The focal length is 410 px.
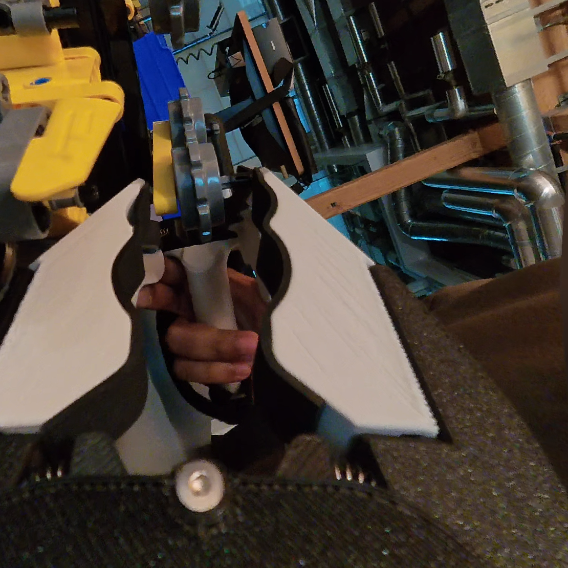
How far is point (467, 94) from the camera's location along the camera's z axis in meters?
3.162

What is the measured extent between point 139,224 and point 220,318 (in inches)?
6.22

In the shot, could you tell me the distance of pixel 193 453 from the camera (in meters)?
0.312

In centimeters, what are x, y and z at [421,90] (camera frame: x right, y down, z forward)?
(126.7, -189.2, 402.8)

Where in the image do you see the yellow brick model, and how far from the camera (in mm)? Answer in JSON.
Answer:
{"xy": [13, 63], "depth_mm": 88}

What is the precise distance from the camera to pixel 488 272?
3949mm

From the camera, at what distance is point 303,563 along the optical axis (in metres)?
0.052

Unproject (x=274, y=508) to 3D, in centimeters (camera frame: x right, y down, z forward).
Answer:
(-0.2, 2.6, 5.5)

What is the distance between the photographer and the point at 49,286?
0.081 meters

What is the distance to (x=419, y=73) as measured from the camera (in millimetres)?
4045

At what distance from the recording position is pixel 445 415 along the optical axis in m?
0.074

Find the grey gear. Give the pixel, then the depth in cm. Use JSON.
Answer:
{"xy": [194, 180], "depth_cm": 12.3}

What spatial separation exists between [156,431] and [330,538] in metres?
0.223

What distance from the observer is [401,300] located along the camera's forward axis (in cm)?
9.3

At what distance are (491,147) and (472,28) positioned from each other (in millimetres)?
893
